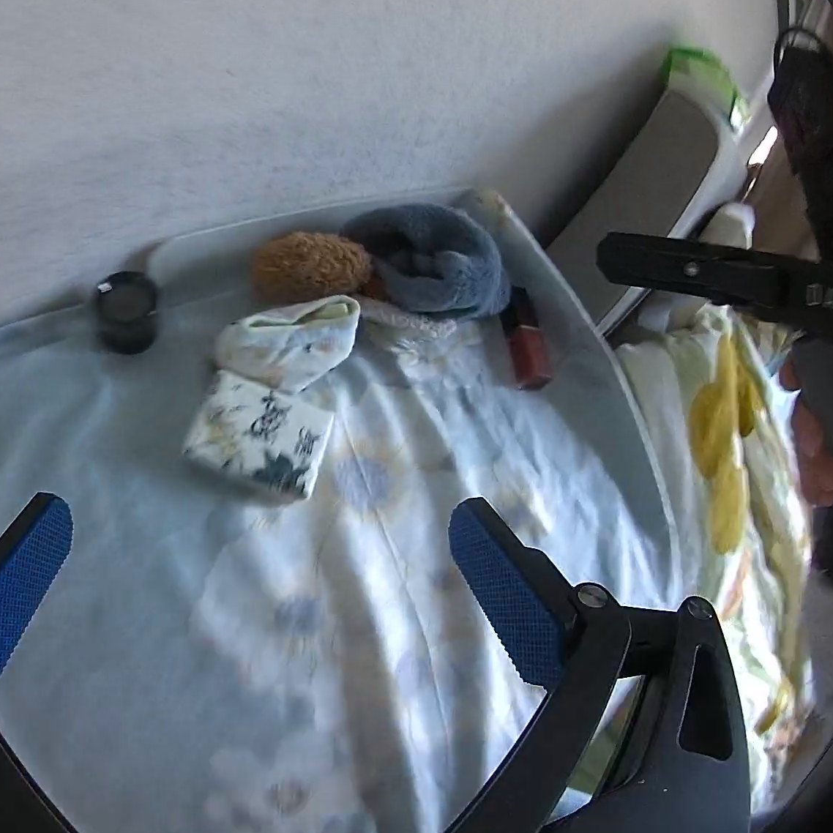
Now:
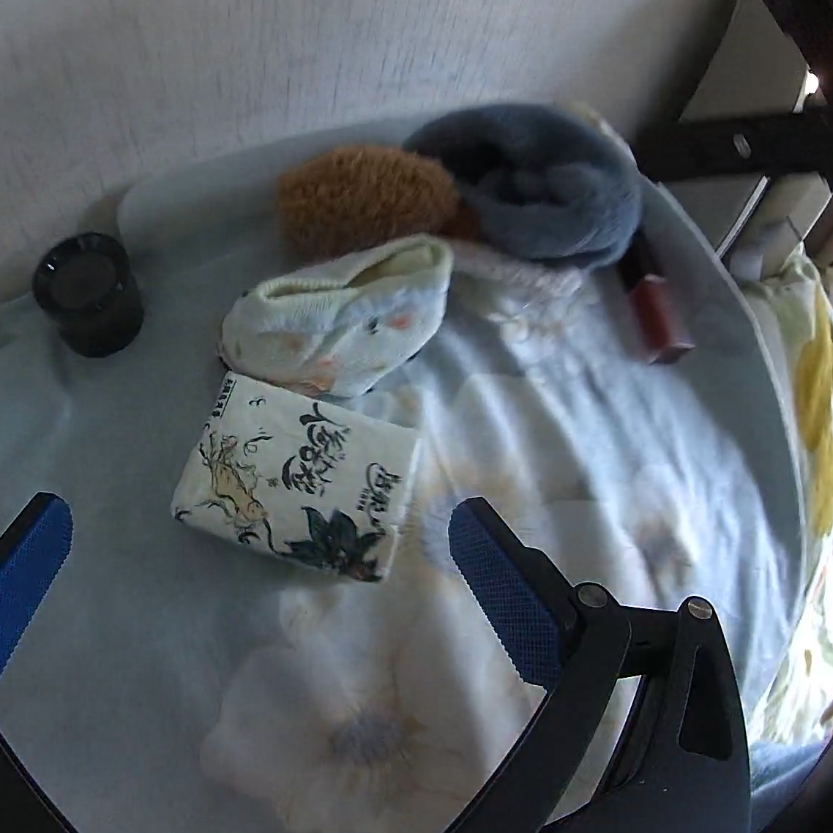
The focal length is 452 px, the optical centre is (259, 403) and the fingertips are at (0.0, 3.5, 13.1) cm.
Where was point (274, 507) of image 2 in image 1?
[245, 448]
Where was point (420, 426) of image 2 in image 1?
[335, 412]
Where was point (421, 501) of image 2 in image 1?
[332, 458]
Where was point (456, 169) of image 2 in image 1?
[374, 250]
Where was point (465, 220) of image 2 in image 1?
[375, 285]
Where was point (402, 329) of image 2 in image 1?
[326, 352]
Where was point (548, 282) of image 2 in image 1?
[429, 328]
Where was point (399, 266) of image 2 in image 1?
[327, 313]
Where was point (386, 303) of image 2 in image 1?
[317, 335]
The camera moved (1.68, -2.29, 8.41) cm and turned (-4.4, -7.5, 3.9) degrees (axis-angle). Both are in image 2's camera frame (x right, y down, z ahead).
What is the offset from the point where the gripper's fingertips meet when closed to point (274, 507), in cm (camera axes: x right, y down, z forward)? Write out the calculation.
In image 1: (245, 448)
Lens distortion: small
Corrected for the turn = (245, 448) rotated by (4.4, 7.5, -3.9) degrees = (306, 412)
Shift in y = 412 - 507 = -95 px
Pixels from centre = 412 - 403 = 9 px
Depth = (focal length * move down - pixels from centre * move ahead) / shift = (452 * (-2.29) - 9 * 8.41) / (-95) = (-1035.08 - 75.69) / (-95) = -1110.77 / (-95) = 11.7 cm
Right of the camera = (x - centre x) * depth / focal length = (274 - 259) * 11.7 / 452 = 0.4 cm
Down from the camera = (y - centre y) * depth / focal length = (507 - 403) * 11.7 / 452 = 2.7 cm
Offset = (right, down, depth) - fingertips = (0.4, 2.7, 11.7) - (0.0, 3.5, 13.1) = (0.4, -0.8, -1.4) cm
Would closing now pinch that exact spot? maybe
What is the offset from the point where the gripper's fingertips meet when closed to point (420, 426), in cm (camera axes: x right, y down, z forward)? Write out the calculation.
In image 1: (335, 412)
Lens distortion: small
Corrected for the turn = (335, 412) rotated by (4.4, 7.5, -3.9) degrees = (397, 370)
Shift in y = 370 - 426 = -56 px
Pixels from centre = 370 - 403 = -33 px
Depth = (focal length * move down - pixels from centre * move ahead) / shift = (452 * (-2.29) - (-33) * 8.41) / (-56) = (-1035.08 - (-277.53)) / (-56) = -757.55 / (-56) = 13.5 cm
Right of the camera ≈ 5.1 cm
Down from the camera ≈ 0.7 cm
Offset = (right, down, depth) - fingertips = (5.1, 0.7, 13.5) - (0.0, 3.5, 13.1) = (5.1, -2.8, 0.4) cm
Would closing now pinch that exact spot? no
